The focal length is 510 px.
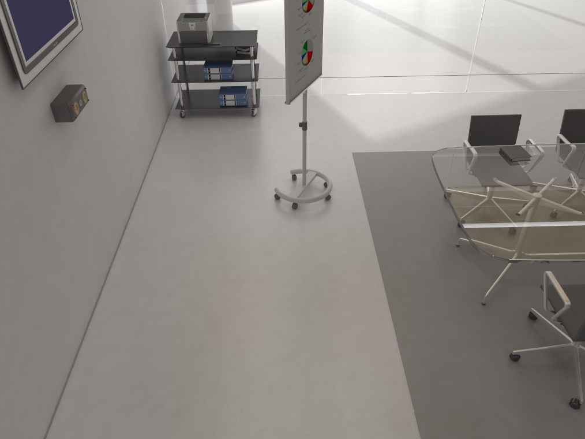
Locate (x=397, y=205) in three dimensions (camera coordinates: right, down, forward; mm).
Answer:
(945, -128, 4622)

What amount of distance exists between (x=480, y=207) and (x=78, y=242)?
8.73 feet

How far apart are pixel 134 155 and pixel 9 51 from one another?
2228 mm

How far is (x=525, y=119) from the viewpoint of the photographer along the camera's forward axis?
5.99 m

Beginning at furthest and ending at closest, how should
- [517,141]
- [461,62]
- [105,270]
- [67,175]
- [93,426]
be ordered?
[461,62] → [517,141] → [105,270] → [67,175] → [93,426]

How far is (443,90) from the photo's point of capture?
6.61 m

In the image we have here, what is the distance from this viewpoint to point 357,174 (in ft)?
16.6

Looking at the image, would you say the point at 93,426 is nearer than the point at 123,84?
Yes

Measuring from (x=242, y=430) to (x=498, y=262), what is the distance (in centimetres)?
235

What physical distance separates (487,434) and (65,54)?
341 centimetres

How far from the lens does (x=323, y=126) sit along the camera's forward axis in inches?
232

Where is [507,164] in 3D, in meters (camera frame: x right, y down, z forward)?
(1.59, -0.41, 3.79)

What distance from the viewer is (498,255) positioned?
9.74 ft

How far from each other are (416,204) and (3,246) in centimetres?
333

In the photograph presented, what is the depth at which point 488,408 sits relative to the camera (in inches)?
118

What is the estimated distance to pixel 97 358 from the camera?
3294 mm

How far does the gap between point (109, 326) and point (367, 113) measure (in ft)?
13.0

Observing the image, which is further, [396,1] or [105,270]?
[396,1]

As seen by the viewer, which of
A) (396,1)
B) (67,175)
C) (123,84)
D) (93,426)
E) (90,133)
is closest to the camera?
(93,426)

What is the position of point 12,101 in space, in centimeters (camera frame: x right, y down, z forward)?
(-143, -60, 260)

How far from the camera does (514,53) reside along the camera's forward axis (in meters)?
6.34

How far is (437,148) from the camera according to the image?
5463 millimetres
